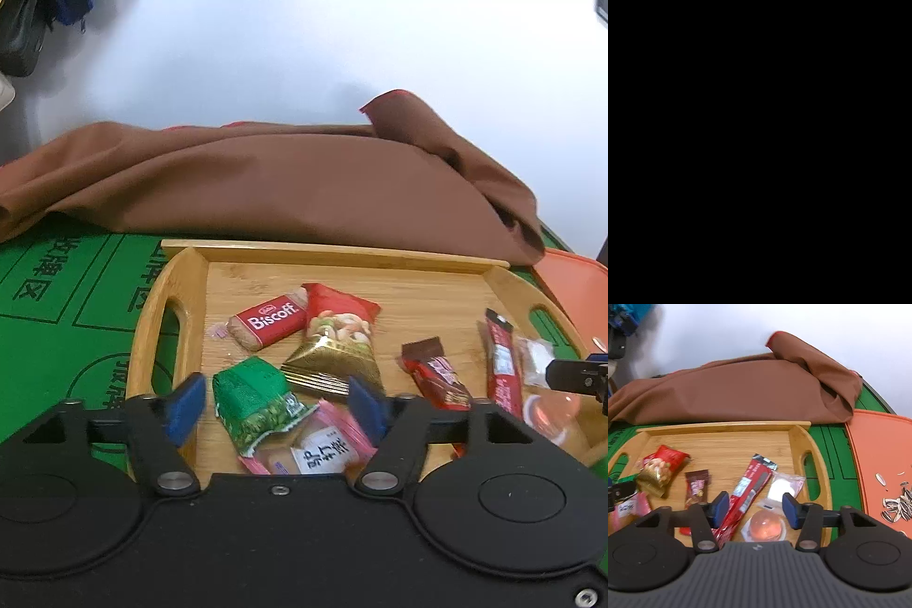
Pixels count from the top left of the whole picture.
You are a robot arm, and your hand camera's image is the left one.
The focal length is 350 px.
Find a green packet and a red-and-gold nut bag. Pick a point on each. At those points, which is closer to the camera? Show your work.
Green packet: at (256, 401), depth ≈ 17.1 cm
Red-and-gold nut bag: at (335, 343), depth ≈ 20.1 cm
Compare the depths: 17.1 < 20.1
Closer: green packet
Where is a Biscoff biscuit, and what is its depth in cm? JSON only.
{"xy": [269, 322], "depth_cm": 24.1}
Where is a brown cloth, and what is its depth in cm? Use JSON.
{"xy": [262, 187], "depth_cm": 33.5}
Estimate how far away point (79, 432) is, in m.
0.074
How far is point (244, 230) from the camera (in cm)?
33.8
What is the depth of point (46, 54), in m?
0.588
